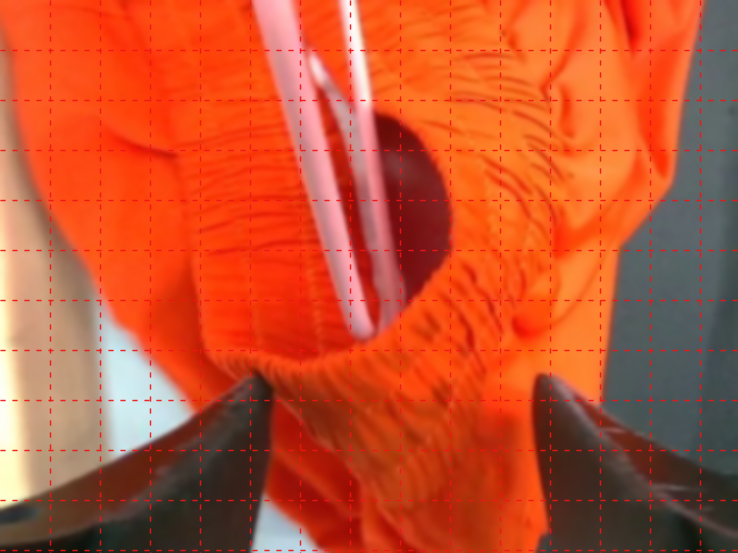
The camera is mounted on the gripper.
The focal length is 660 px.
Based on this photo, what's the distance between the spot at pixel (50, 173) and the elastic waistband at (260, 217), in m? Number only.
0.064

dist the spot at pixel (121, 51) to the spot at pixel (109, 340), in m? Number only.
0.104

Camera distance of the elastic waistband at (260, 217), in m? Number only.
0.187

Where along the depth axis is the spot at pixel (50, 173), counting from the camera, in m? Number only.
0.198

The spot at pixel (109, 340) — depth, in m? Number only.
0.248

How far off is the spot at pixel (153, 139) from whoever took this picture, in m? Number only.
0.202

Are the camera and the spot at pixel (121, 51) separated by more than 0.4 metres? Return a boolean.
false

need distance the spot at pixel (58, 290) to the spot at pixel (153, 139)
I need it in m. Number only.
0.066

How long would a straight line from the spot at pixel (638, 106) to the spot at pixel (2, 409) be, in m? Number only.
0.217

